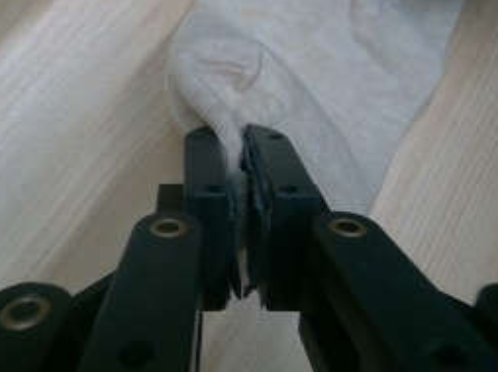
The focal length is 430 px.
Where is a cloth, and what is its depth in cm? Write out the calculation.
Location: (310, 44)
Opposite edges: (185, 18), (416, 112)
Size in pixels = sqrt((416 - 185)^2 + (112 - 18)^2) = 249 px
True size: about 8.7 cm
Depth = focal length * true size / size in pixels = 430 * 8.7 / 249 = 15.0 cm
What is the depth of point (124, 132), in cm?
13.3
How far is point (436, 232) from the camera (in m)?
0.143
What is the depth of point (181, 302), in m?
0.059
